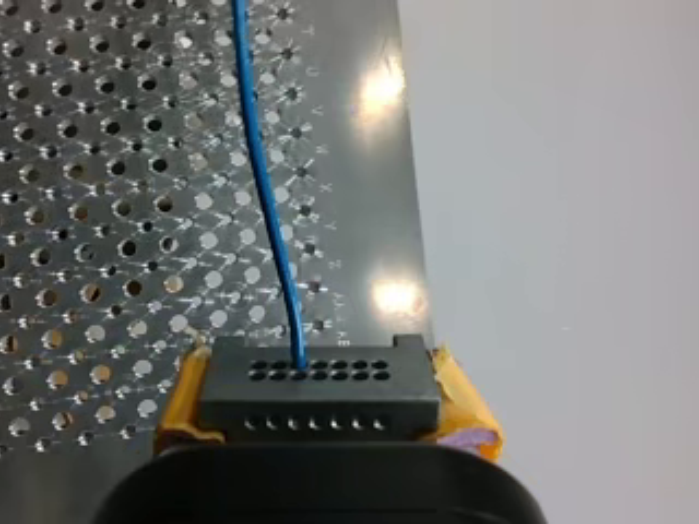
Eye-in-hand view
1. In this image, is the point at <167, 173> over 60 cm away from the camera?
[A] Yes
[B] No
B
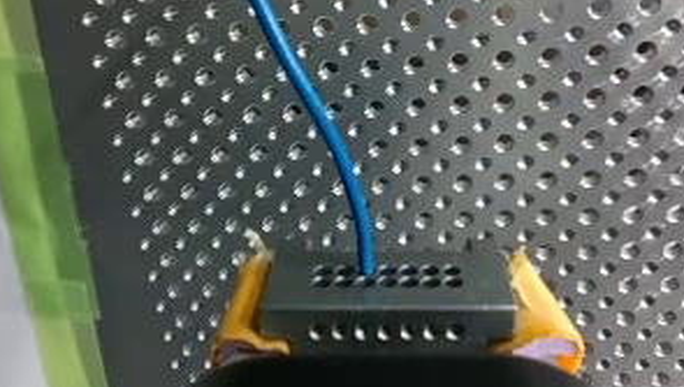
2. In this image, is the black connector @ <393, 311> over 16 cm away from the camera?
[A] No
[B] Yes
A
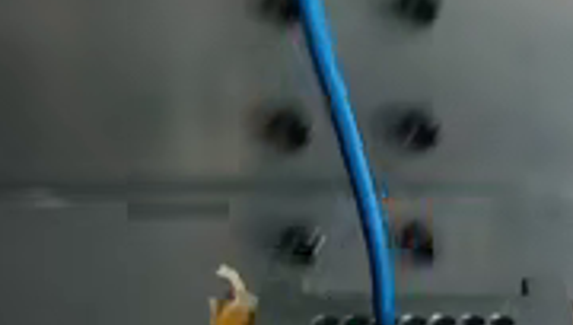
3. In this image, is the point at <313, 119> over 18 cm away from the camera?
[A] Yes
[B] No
A
